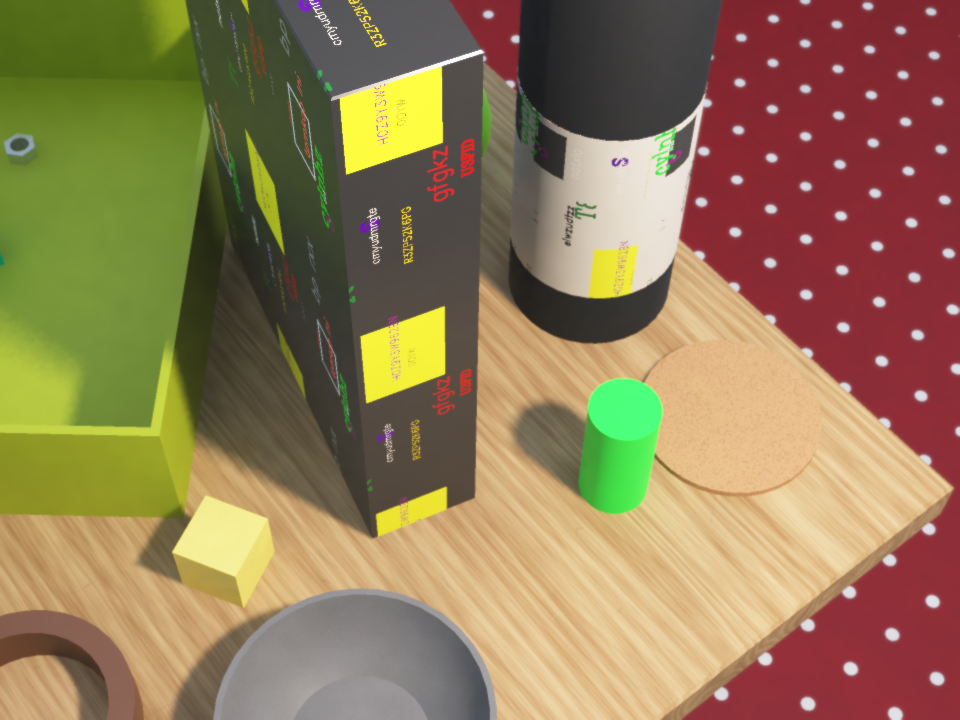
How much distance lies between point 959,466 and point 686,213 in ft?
1.36

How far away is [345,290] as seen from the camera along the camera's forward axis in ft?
1.92

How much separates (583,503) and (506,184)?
8.35 inches

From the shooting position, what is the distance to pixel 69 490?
0.72 m

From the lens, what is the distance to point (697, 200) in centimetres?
173.7

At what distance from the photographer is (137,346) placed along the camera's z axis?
800mm

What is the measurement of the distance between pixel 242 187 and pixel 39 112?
0.23 m

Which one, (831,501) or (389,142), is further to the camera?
(831,501)

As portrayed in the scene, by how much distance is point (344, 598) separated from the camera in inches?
26.90

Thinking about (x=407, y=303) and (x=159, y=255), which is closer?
(x=407, y=303)

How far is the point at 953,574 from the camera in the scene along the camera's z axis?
1.47 meters

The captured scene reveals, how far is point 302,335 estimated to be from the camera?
0.72m

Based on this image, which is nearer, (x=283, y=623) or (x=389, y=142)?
(x=389, y=142)

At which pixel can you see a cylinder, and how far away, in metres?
(619,445), 0.698 metres

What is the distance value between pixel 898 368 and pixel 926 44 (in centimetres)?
50.2

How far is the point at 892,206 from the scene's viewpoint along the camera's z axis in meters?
1.74

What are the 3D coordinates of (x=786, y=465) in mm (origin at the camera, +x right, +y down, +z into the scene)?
(153, 53, 762)

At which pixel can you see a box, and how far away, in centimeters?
(360, 224), 55.1 centimeters

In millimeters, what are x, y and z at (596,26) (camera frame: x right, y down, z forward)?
(48, -138, 629)
